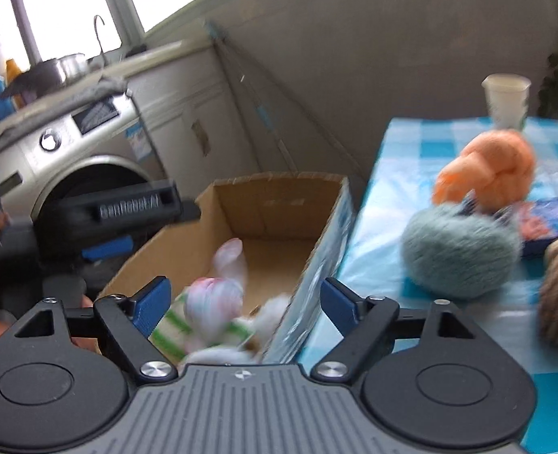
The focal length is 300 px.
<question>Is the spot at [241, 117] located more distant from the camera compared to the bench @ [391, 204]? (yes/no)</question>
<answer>Yes.</answer>
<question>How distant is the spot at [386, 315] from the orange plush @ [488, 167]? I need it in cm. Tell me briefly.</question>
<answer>The 3D distance between the orange plush @ [488, 167] and the spot at [386, 315] comes to 18.0 centimetres.</answer>
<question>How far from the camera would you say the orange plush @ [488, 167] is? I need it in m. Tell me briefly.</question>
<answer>From where the picture was taken, the orange plush @ [488, 167] is about 0.186 metres away.</answer>
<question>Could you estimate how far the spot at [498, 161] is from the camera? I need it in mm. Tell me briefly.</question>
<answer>The camera sees the spot at [498, 161] at a depth of 181 millimetres.</answer>
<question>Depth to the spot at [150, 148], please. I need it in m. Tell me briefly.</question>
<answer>The z-distance from the camera to the spot at [150, 148] is 0.823 metres.</answer>
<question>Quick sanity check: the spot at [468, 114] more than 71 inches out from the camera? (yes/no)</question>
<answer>No.</answer>
